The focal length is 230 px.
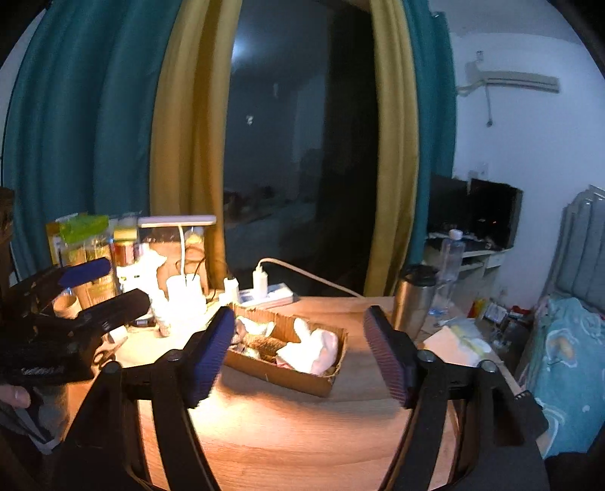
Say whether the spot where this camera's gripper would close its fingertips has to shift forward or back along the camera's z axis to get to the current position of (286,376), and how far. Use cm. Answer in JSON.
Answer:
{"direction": "forward", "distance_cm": 20.1}

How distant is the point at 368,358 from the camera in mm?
417

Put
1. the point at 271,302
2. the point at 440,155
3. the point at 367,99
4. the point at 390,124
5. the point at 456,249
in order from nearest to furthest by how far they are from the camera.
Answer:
the point at 456,249
the point at 271,302
the point at 390,124
the point at 367,99
the point at 440,155

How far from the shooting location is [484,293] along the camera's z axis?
4.364ft

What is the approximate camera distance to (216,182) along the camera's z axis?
2.007ft

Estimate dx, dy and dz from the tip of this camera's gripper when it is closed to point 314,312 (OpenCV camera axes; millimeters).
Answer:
(39, 131, 450)

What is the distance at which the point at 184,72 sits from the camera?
46.7 cm

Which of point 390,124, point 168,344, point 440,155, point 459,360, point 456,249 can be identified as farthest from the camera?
point 440,155

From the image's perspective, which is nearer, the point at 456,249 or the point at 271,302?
the point at 456,249

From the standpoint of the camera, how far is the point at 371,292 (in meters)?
1.072

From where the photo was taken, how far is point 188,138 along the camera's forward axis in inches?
23.89

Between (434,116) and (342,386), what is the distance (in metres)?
1.568

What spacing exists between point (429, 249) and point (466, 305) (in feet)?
2.078

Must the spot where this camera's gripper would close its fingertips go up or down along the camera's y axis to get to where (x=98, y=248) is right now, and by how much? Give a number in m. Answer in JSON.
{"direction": "up", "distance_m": 0.034}

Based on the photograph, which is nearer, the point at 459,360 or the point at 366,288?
the point at 459,360

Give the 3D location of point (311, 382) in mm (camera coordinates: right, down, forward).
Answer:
(19, 211, 319)

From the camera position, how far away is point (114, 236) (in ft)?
1.317

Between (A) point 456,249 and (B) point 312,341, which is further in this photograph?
(A) point 456,249

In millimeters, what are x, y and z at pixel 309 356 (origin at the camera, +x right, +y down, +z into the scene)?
(17, 171, 338)

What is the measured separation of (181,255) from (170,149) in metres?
0.306

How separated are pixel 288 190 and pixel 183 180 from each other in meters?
0.473

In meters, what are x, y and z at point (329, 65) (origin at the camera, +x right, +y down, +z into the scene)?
(0.155, -0.919, 0.907)

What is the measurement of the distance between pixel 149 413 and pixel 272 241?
2.763 ft

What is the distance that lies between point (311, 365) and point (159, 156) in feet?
2.161

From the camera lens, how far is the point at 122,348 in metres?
0.366

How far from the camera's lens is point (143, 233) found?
567 mm

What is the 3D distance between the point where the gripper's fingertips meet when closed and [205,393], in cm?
7.1
